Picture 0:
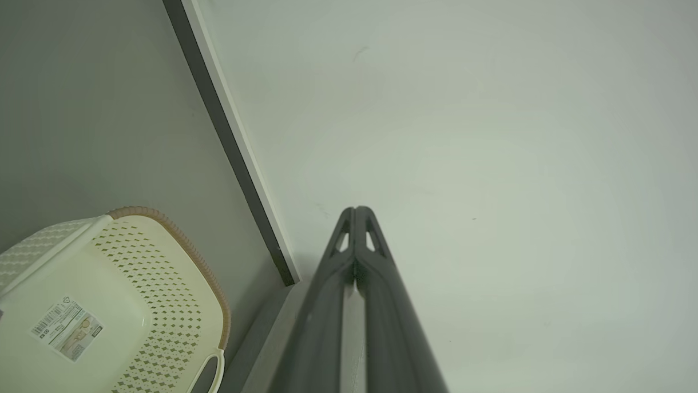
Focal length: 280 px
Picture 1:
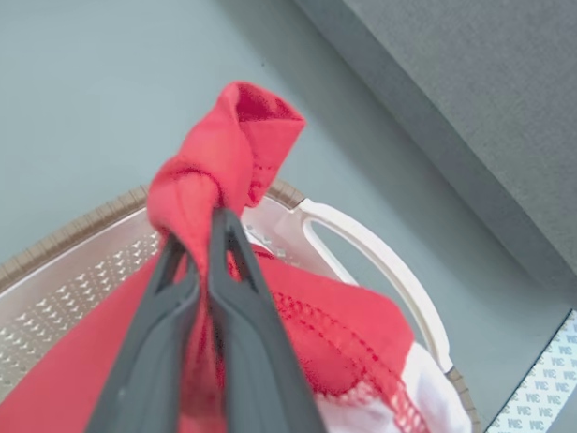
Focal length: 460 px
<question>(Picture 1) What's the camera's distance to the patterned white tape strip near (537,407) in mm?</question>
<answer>Maybe 432 millimeters.</answer>
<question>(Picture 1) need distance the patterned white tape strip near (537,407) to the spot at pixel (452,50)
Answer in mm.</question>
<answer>Estimated: 305 millimeters.</answer>
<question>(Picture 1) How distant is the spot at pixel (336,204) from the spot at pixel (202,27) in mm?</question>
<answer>Straight line: 219 millimeters.</answer>
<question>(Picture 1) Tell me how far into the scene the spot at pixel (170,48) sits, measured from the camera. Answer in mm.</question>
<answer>Roughly 419 millimeters.</answer>
